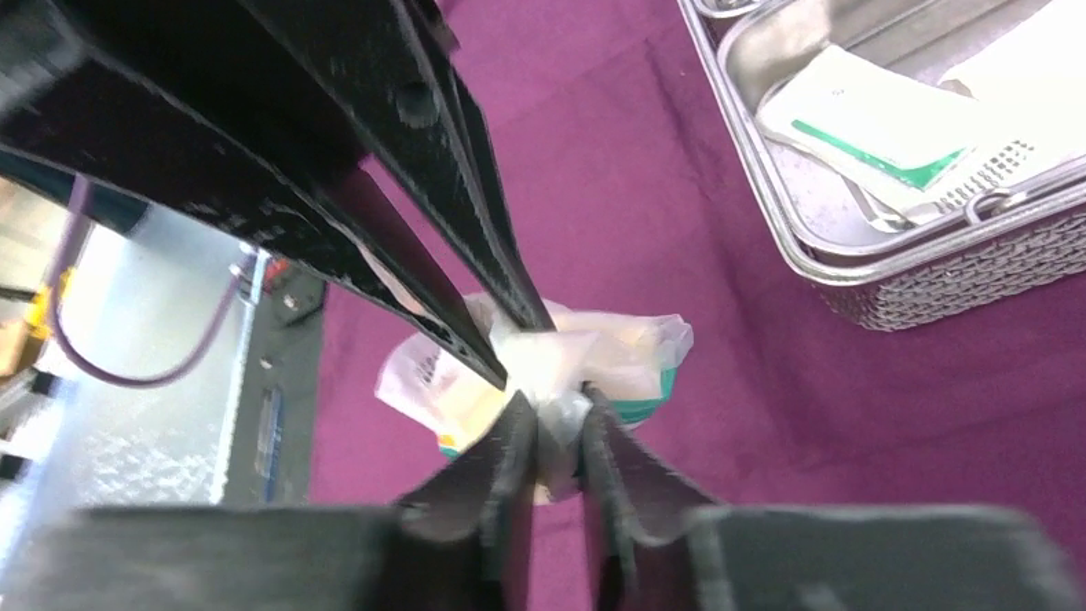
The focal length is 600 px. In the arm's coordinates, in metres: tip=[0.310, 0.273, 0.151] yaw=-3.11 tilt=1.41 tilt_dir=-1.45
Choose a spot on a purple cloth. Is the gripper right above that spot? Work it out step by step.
Purple cloth: pixel (982, 406)
Spot straight below the gripper: (716, 506)
Offset right in the picture ≈ 0.106 m
Offset up in the picture ≈ 0.024 m
Picture right, in the arm's axes = (cos(yaw), sin(yaw)) = (cos(-3.11), sin(-3.11)) = (-1.000, -0.032)
Picture up, in the arm's axes = (-sin(yaw), cos(yaw)) = (0.032, -1.000)
Move = offset right × picture right + offset up × picture up = 0.106 × (-1.000, -0.032) + 0.024 × (0.032, -1.000) = (-0.105, -0.027) m
Goal = tip + move = (0.310, 0.273) + (-0.105, -0.027) = (0.205, 0.246) m
Distance to move = √((-0.105)² + (-0.027)²) = 0.108 m
Lined up (within 0.02 m)? 0.108 ≥ 0.02, so no
